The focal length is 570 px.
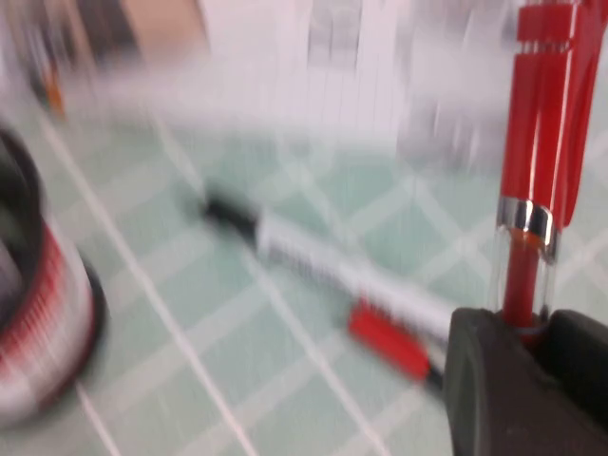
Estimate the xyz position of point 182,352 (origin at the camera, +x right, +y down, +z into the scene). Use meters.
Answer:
(-0.054, 0.055, 0.272)

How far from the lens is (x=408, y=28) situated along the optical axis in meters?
0.315

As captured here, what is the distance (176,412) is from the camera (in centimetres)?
26.2

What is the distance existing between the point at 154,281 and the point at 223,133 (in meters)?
0.086

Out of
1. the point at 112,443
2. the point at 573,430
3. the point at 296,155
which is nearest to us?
the point at 573,430

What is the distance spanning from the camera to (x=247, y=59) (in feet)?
0.995

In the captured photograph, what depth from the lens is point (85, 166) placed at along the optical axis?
0.301 meters

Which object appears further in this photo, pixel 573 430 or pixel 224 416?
pixel 224 416

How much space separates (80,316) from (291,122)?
143 millimetres

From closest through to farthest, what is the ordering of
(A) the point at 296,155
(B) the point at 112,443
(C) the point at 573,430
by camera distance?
(C) the point at 573,430, (B) the point at 112,443, (A) the point at 296,155

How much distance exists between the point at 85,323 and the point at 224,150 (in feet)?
0.374

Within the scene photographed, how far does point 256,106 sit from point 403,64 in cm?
8.1

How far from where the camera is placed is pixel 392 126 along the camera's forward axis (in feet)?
0.988

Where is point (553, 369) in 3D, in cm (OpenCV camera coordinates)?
(4.8, 2.5, 11.0)

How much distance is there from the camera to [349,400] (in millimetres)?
263

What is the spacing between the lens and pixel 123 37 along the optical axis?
27.3cm

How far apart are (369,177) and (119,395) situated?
0.538 ft

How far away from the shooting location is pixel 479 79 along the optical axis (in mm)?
308

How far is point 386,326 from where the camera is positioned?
26.8 cm

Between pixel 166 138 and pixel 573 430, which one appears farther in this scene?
pixel 166 138

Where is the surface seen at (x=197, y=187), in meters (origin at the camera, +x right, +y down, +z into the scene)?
(-0.053, -0.025, 0.301)

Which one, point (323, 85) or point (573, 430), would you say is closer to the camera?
point (573, 430)

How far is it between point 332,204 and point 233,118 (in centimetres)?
6.9
